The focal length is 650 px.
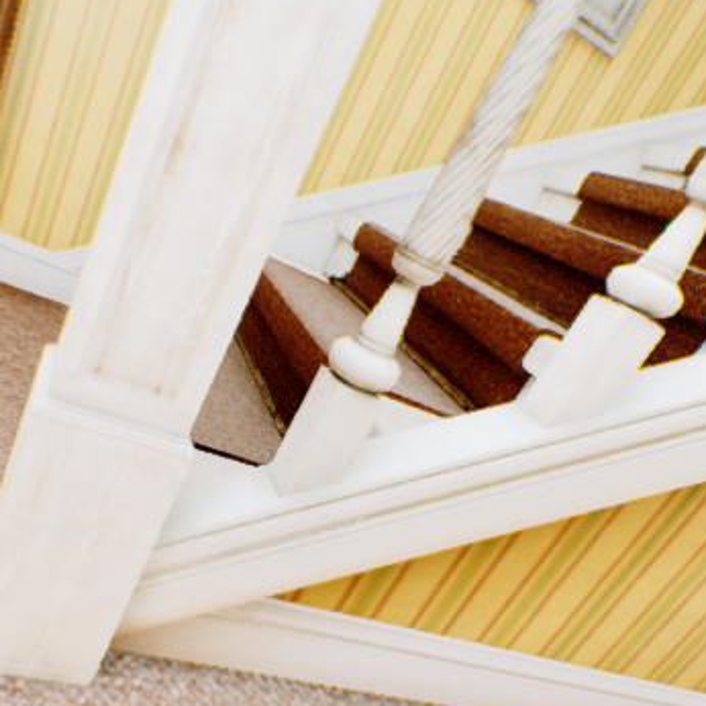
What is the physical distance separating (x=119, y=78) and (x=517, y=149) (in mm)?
1449

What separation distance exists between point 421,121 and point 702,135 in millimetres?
1169

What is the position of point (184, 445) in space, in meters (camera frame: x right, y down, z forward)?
(-0.21, 0.12, 0.79)

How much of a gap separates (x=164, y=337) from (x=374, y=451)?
1.32 ft

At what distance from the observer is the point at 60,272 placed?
2.29m

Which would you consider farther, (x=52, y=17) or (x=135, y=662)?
(x=52, y=17)

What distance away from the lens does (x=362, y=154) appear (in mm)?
2518

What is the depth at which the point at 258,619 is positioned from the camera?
1028mm

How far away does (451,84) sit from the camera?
2541 mm

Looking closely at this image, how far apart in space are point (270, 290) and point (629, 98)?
5.63 feet

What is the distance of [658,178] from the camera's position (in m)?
2.82

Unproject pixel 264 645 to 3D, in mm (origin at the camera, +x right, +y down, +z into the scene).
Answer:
(-154, 509, 1055)

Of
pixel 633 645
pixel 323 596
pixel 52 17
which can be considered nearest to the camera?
pixel 323 596

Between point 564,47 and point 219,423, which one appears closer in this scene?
point 219,423

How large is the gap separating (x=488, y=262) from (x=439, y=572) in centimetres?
138

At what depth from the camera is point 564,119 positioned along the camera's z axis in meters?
2.73

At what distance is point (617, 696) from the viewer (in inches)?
56.0

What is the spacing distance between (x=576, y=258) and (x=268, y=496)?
1273 mm

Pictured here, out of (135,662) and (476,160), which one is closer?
(476,160)

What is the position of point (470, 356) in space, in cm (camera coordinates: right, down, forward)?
(26, 2, 161)

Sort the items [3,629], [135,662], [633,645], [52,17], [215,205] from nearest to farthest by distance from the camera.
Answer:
[215,205] → [3,629] → [135,662] → [633,645] → [52,17]

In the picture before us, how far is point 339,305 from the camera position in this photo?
6.70ft

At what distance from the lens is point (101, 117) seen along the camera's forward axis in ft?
7.18
